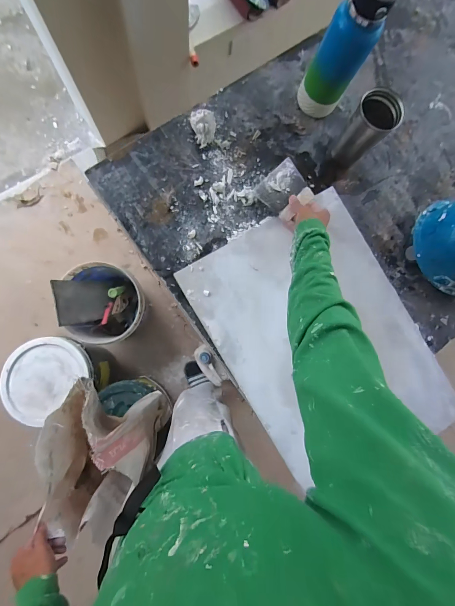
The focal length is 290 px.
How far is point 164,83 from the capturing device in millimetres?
1128

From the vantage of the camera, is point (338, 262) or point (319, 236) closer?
point (319, 236)

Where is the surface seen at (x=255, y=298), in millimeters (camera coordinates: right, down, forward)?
(61, -9, 622)

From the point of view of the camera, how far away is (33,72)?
60.69 inches

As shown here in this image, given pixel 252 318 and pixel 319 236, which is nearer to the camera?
pixel 319 236

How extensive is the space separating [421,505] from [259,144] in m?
0.680

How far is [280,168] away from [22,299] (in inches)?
49.69

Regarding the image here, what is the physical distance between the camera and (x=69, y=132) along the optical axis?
5.026 ft

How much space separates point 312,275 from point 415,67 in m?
0.672

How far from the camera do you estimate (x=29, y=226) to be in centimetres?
131.2

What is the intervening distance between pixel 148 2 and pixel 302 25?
64.3 centimetres

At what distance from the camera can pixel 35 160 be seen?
1.504 meters

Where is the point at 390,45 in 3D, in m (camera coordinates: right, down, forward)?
(0.404, -0.638, 0.718)

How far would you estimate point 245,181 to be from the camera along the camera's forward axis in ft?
2.110

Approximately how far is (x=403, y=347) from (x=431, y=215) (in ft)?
0.953

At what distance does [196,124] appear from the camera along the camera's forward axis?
0.595 m

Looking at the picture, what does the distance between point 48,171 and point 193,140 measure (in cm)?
109.2

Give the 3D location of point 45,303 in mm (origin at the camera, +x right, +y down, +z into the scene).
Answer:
(-811, 1, 1291)

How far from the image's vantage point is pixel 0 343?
1.277 metres

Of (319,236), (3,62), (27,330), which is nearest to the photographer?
(319,236)

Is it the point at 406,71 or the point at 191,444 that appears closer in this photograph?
the point at 191,444

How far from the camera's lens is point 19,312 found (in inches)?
50.79

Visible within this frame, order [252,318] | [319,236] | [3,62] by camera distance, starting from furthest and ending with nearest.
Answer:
[3,62]
[252,318]
[319,236]
